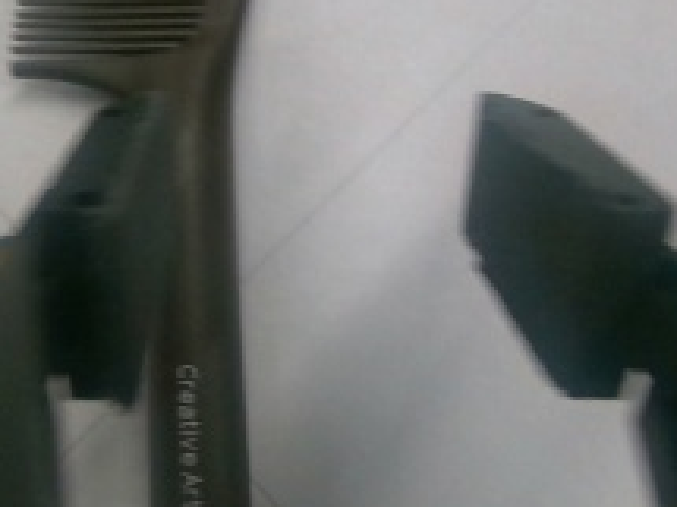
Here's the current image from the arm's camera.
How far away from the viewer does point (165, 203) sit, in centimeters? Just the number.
10.3
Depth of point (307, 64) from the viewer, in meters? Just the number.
0.153
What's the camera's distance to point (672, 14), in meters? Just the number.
0.175
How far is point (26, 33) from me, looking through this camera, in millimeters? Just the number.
136
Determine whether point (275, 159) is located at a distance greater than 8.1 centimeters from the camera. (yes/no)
Yes.
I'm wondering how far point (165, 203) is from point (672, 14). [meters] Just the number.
0.142
